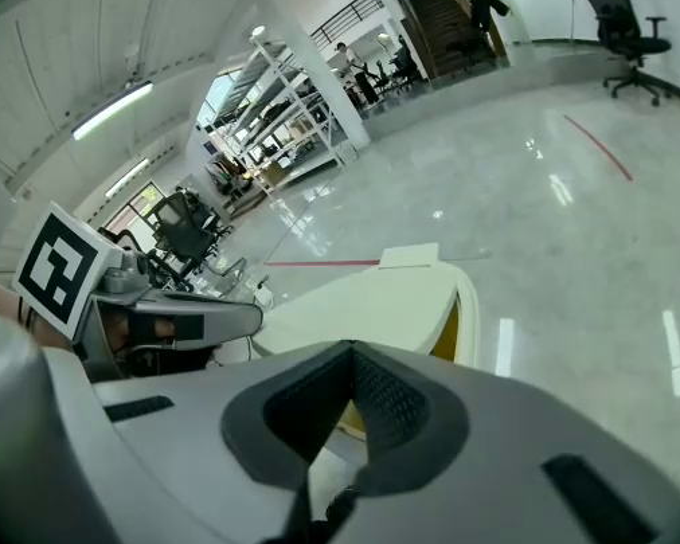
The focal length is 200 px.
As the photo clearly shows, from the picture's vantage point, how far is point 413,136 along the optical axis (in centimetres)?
181.9

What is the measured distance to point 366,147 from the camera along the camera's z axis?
248.7 cm

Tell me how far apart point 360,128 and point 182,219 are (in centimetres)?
250.3

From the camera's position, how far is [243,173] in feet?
19.711

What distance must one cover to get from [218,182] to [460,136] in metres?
6.791

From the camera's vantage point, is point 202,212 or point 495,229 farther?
point 202,212

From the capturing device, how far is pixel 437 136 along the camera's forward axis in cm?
148.4

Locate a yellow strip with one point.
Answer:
(450,333)

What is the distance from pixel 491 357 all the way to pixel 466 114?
2.230m

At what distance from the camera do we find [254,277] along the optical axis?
5.542 feet

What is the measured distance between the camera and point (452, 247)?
742 mm

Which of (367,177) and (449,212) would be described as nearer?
(449,212)

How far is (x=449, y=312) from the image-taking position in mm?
229

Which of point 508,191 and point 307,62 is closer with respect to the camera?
point 508,191

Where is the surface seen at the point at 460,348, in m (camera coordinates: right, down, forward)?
(0.130, 0.087, 0.199)

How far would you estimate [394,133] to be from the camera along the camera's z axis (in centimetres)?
224.6

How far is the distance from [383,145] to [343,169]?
58.3 cm

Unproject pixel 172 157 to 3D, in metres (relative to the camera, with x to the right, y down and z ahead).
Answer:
(-5.097, -3.234, 4.542)
